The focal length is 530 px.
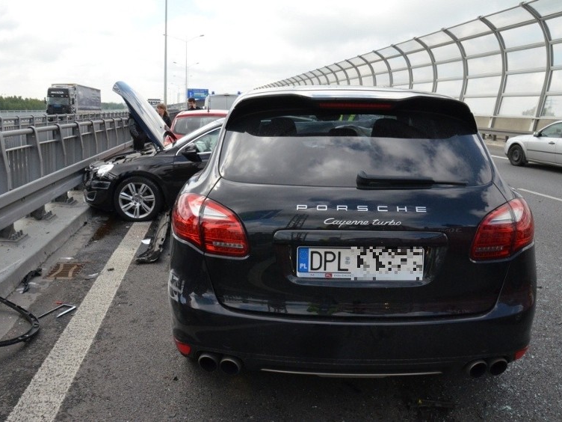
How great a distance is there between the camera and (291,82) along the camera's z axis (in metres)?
44.9

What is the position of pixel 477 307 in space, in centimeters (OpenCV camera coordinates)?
(88, 43, 239)

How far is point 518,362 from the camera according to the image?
3260 mm

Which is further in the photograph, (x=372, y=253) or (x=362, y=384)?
(x=362, y=384)

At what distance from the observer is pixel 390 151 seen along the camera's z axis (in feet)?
8.31

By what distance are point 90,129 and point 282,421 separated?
8.99m

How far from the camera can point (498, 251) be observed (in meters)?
2.41

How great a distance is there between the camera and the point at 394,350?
2.33 m

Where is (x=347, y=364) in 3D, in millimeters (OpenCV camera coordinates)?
(296, 676, 2353)

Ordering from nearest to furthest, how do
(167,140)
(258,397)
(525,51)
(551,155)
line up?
(258,397) → (167,140) → (551,155) → (525,51)

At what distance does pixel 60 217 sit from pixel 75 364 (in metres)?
4.04

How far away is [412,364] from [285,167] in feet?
3.46

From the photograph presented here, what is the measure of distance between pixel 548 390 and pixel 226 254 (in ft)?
6.46

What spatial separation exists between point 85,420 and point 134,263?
2854 mm

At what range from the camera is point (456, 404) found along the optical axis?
278 cm

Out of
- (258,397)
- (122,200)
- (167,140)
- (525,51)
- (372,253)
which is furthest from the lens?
(525,51)

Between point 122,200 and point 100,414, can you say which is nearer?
point 100,414

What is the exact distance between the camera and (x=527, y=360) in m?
3.29

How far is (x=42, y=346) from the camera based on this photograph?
3.39m

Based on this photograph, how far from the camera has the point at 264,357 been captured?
7.85 ft

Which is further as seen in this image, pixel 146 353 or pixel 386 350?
pixel 146 353

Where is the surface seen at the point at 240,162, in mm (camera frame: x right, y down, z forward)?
(-196, -232, 2562)

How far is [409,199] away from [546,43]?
63.2 ft
